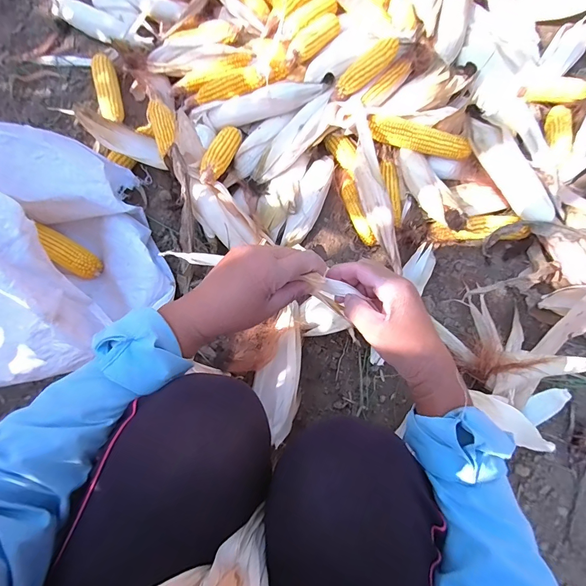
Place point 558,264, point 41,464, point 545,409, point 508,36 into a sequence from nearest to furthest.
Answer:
point 41,464 < point 545,409 < point 558,264 < point 508,36

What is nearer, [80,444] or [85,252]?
[80,444]

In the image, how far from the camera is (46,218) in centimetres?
65.7

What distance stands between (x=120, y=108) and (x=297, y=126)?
1.263ft

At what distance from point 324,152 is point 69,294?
0.532 m

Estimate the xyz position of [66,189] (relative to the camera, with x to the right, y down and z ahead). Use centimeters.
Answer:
(-37.7, -17.2, 59.1)

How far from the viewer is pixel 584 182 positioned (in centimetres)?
77.1

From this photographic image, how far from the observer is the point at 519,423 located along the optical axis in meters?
0.590

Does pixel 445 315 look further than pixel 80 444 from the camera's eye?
Yes

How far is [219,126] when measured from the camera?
70.6 centimetres

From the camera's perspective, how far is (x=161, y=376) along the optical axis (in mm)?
294

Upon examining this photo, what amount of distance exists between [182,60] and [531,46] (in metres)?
0.763

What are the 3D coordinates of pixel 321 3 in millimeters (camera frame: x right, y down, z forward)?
(62, -627, 770)

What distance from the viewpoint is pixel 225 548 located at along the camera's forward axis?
0.821 ft

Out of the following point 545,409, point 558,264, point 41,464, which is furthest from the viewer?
point 558,264

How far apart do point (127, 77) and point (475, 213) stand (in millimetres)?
783

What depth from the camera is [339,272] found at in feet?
1.140

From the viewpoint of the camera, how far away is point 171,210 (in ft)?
2.367

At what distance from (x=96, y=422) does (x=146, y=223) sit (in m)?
0.511

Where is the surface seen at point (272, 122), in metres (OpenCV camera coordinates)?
(-0.042, -0.339, 0.706)

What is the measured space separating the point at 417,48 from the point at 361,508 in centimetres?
80.4

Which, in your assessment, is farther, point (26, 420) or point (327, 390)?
point (327, 390)

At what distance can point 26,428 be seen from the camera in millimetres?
272
